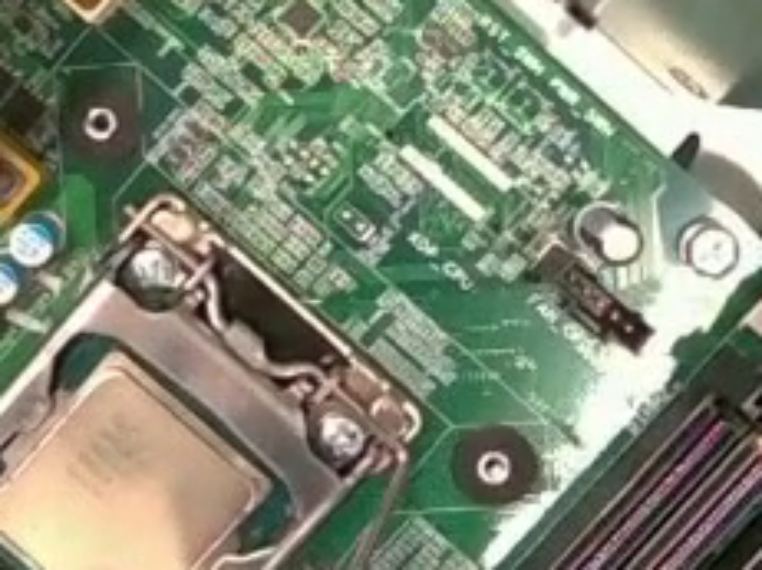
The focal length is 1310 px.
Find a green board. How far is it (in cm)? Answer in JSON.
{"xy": [348, 100], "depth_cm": 18.6}
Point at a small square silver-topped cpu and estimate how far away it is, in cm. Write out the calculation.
Position in the image: (127, 495)
Edges: (43, 432), (198, 569)
Size in the image = sqrt((198 - 43)^2 + (569 - 432)^2) = 207 px
True size ≈ 3.0 cm
Distance = focal length * true size / size in the image = 1310 * 3.0 / 207 = 19.0 cm
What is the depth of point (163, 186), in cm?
18.8
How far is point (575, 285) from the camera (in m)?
0.18
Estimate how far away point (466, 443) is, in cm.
18.8
